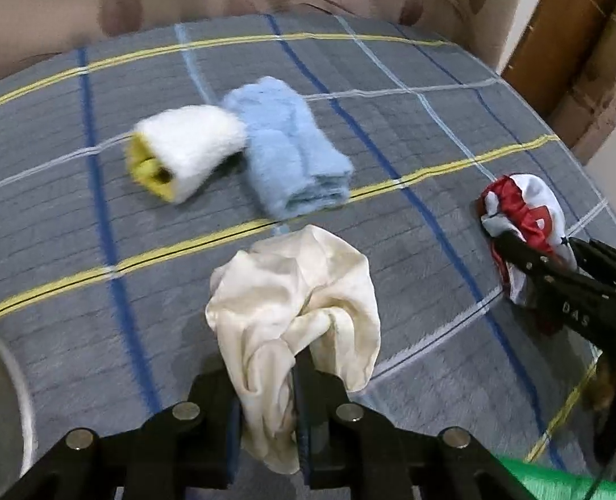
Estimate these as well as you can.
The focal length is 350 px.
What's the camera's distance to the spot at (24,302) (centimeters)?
15.0 cm

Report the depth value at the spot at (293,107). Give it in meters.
0.228 m

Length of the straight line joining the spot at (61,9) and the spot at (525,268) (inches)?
17.7 in

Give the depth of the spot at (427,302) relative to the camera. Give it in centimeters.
20.6 cm

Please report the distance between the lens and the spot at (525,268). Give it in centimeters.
20.9 cm

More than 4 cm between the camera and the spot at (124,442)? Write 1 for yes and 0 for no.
1

